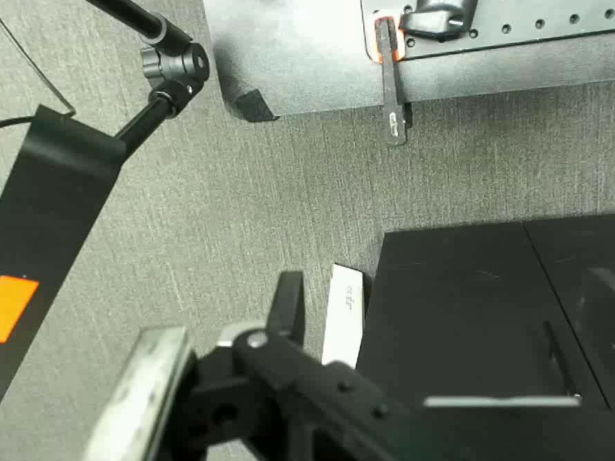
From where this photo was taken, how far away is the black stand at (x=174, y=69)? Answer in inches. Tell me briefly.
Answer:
18 inches from the camera.
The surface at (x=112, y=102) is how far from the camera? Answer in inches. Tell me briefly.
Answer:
I'd say 53 inches.
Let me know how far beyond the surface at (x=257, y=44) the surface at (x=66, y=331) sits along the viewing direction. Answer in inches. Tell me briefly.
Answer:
49 inches more distance.
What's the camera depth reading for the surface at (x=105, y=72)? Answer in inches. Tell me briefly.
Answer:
It's 52 inches away.
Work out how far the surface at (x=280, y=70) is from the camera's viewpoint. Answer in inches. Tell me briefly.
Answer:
Approximately 19 inches.
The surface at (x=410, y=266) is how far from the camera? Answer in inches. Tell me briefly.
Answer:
Close to 41 inches.
